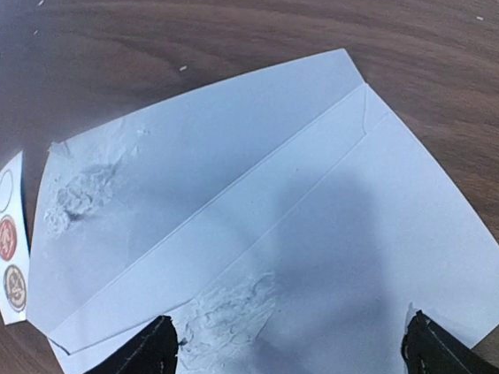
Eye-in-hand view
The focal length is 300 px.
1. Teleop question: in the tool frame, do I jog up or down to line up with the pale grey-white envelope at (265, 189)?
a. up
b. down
a
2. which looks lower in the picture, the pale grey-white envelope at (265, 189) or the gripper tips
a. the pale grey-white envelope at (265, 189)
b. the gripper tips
b
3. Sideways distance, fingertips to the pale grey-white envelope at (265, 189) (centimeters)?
Left by 1.0 cm
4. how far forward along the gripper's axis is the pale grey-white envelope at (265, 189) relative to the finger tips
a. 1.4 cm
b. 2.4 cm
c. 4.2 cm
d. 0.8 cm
c
